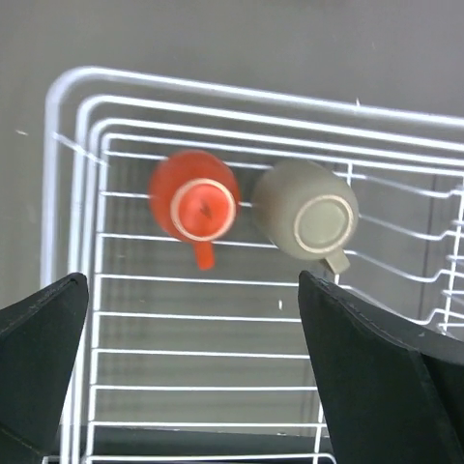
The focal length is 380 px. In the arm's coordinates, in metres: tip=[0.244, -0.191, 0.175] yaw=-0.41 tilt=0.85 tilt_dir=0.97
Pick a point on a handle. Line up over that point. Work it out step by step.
Handle: pixel (204, 248)
Spot straight below the gripper: (153, 249)
Error right in the image: about 0.028 m
Error up in the image: about 0.005 m
Image right, in the arm's axes = (cos(yaw), sin(yaw)) = (cos(-0.41), sin(-0.41)) = (0.917, -0.399)
Image up, in the arm's axes = (-sin(yaw), cos(yaw)) = (0.399, 0.917)
Move = error right * image right + error up * image up = 0.028 * (0.917, -0.399) + 0.005 * (0.399, 0.917) = (0.028, -0.007) m
Goal = tip + move = (0.244, -0.191) + (0.028, -0.007) = (0.272, -0.198) m
Distance to move = sqrt(0.028^2 + (-0.007)^2) = 0.029 m
Lined up to begin with (within 0.02 m)? 0.029 >= 0.02, so no
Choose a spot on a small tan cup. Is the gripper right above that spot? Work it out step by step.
Small tan cup: pixel (304, 207)
Spot straight below the gripper: (153, 249)
Error right in the image: about 0.087 m
Error up in the image: about 0.031 m
Image right, in the arm's axes = (cos(yaw), sin(yaw)) = (cos(-0.41), sin(-0.41)) = (0.917, -0.399)
Image up, in the arm's axes = (-sin(yaw), cos(yaw)) = (0.399, 0.917)
Move = error right * image right + error up * image up = 0.087 * (0.917, -0.399) + 0.031 * (0.399, 0.917) = (0.092, -0.006) m
Goal = tip + move = (0.244, -0.191) + (0.092, -0.006) = (0.336, -0.197) m
Distance to move = sqrt(0.092^2 + (-0.006)^2) = 0.092 m
Lined up (within 0.02 m)? 0.092 >= 0.02, so no
